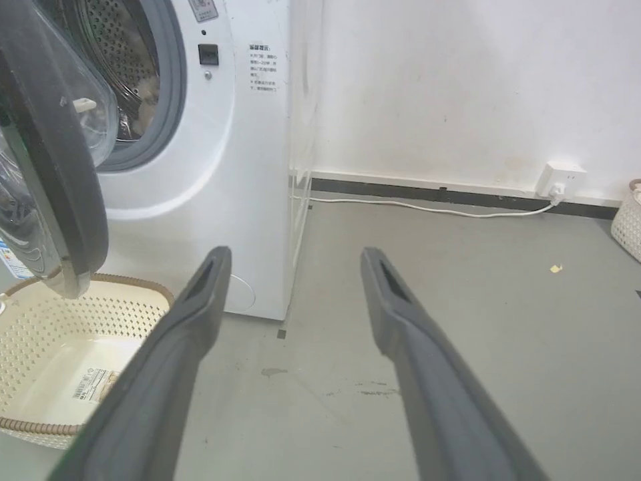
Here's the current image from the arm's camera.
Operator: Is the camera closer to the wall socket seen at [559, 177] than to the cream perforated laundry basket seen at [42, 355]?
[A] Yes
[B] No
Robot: [B]
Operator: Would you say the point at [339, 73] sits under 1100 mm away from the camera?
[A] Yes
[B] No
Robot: [A]
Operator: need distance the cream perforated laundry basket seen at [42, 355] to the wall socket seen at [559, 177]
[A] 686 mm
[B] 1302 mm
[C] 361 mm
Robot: [B]
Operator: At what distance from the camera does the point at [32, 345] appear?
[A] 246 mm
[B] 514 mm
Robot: [B]
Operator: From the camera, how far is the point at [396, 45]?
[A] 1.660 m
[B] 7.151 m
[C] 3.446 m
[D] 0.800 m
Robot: [D]
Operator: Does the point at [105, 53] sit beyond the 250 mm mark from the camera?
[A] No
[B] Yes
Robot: [B]
